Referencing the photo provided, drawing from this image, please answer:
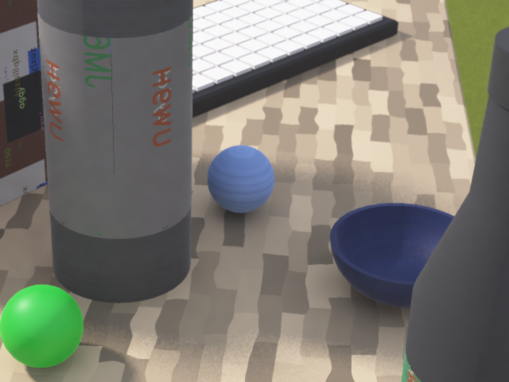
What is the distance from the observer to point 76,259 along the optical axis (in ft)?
2.019

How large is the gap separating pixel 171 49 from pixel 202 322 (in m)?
0.144

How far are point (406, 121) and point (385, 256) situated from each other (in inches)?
7.35

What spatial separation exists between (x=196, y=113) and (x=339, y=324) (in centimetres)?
25.1

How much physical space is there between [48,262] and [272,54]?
0.957 ft

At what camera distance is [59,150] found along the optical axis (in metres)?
0.590

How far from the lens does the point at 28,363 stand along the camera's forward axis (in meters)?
0.559

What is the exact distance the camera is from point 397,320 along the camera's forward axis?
61.7cm

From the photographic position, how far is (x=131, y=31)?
1.796 feet

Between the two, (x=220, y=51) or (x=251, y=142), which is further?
(x=220, y=51)

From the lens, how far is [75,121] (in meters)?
0.573

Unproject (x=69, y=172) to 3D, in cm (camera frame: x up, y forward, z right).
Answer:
(0.9, 59.0, -9.3)

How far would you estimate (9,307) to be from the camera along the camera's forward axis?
55.8cm

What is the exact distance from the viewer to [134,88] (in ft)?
1.844

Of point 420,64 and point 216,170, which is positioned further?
point 420,64

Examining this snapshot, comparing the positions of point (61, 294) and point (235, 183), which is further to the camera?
point (235, 183)

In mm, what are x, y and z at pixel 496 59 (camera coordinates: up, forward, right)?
(39, 346, 71)
